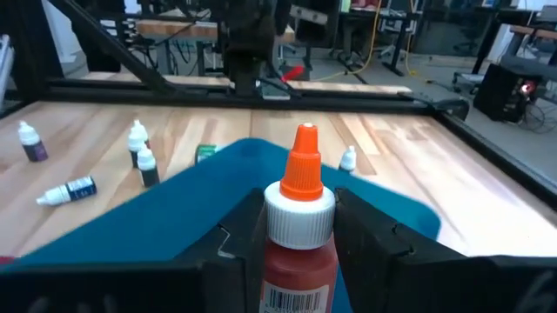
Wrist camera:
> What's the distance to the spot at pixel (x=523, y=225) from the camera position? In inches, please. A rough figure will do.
It's roughly 12 inches from the lens.
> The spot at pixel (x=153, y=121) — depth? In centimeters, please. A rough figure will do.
It's about 45 centimeters away.
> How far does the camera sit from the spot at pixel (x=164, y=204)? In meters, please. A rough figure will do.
It's 0.22 meters away.
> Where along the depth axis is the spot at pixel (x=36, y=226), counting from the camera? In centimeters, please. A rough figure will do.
About 25 centimeters from the camera.
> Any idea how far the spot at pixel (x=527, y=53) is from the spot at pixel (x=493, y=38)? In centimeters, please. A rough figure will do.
approx 41 centimeters
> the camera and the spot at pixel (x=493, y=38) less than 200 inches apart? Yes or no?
yes
